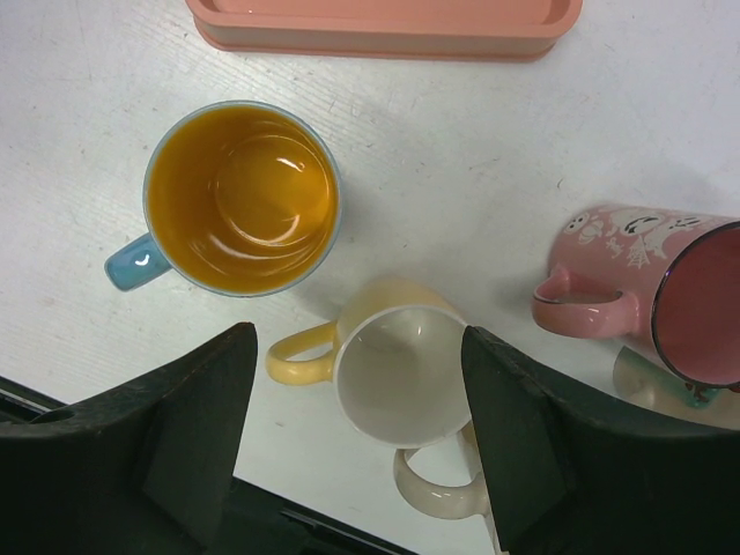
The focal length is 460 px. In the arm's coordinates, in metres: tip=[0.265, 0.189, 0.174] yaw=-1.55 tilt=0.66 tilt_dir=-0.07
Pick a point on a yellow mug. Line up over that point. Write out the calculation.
Yellow mug: at (391, 363)
Spot straight below the gripper: (345, 250)
Error right in the image ~ 0.030 m
Error up in the image ~ -0.078 m
Image right, in the arm's axes = (cos(yaw), sin(yaw)) = (cos(-1.55), sin(-1.55)) = (0.021, -1.000)
Image up, in the arm's axes = (-sin(yaw), cos(yaw)) = (1.000, 0.021)
Move = error right * image right + error up * image up = 0.030 * (0.021, -1.000) + (-0.078) * (1.000, 0.021) = (-0.077, -0.032) m
Goal = tip + move = (0.265, 0.189) + (-0.077, -0.032) = (0.188, 0.157) m
Length of the move = sqrt((-0.077)**2 + (-0.032)**2) = 0.083 m
Lined up before the move (within 0.02 m)? 0.083 >= 0.02, so no
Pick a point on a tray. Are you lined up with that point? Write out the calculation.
Tray: at (448, 29)
Spot straight below the gripper: (345, 250)
Error right in the image ~ 0.058 m
Error up in the image ~ 0.132 m
Image right, in the arm's axes = (cos(yaw), sin(yaw)) = (cos(-1.55), sin(-1.55)) = (0.021, -1.000)
Image up, in the arm's axes = (-sin(yaw), cos(yaw)) = (1.000, 0.021)
Move = error right * image right + error up * image up = 0.058 * (0.021, -1.000) + 0.132 * (1.000, 0.021) = (0.133, -0.055) m
Goal = tip + move = (0.265, 0.189) + (0.133, -0.055) = (0.398, 0.134) m
Length of the move = sqrt(0.133**2 + (-0.055)**2) = 0.144 m
Lined up (within 0.02 m)? 0.144 >= 0.02, so no
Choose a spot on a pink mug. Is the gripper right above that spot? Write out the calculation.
Pink mug: at (645, 276)
Spot straight below the gripper: (345, 250)
Error right in the image ~ 0.147 m
Error up in the image ~ 0.002 m
Image right, in the arm's axes = (cos(yaw), sin(yaw)) = (cos(-1.55), sin(-1.55)) = (0.021, -1.000)
Image up, in the arm's axes = (-sin(yaw), cos(yaw)) = (1.000, 0.021)
Move = error right * image right + error up * image up = 0.147 * (0.021, -1.000) + 0.002 * (1.000, 0.021) = (0.005, -0.147) m
Goal = tip + move = (0.265, 0.189) + (0.005, -0.147) = (0.270, 0.042) m
Length of the move = sqrt(0.005**2 + (-0.147)**2) = 0.147 m
Lined up (within 0.02 m)? 0.147 >= 0.02, so no
